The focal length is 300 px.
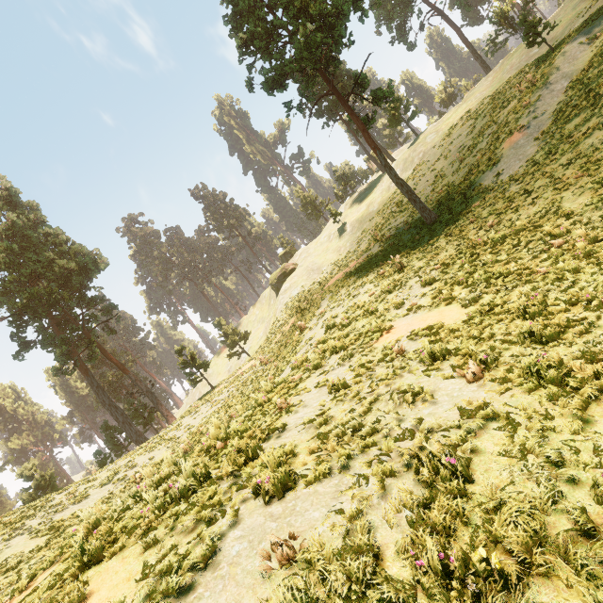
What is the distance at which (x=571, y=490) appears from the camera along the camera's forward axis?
297cm

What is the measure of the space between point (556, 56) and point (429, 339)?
24.5 meters

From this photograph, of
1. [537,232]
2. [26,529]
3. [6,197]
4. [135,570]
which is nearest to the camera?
[135,570]

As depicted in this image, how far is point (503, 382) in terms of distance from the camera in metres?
4.97

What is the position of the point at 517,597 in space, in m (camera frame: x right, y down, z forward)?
(1.67, 2.29, 2.33)

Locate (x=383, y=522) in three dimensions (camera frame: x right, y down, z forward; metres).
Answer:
(0.89, 2.39, 3.26)

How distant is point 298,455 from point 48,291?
36565 millimetres

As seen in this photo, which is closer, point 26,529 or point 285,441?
point 285,441

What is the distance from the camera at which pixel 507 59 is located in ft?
107

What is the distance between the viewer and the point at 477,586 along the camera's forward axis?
234 centimetres

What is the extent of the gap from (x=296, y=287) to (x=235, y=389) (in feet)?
65.6

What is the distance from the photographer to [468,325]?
755cm

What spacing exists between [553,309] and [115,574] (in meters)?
8.62

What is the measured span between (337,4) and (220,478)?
23670 mm

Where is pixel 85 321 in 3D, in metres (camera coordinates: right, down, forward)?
(-26.92, 2.52, 37.53)

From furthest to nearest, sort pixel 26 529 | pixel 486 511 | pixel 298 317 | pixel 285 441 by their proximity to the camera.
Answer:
pixel 298 317
pixel 26 529
pixel 285 441
pixel 486 511

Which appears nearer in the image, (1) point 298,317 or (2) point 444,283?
(2) point 444,283

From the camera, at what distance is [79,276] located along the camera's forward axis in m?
35.1

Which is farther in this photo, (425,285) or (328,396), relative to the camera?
(425,285)

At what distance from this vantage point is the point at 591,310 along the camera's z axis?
5828mm

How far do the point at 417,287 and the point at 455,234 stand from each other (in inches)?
189

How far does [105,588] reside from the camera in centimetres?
362

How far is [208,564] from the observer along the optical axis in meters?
3.38
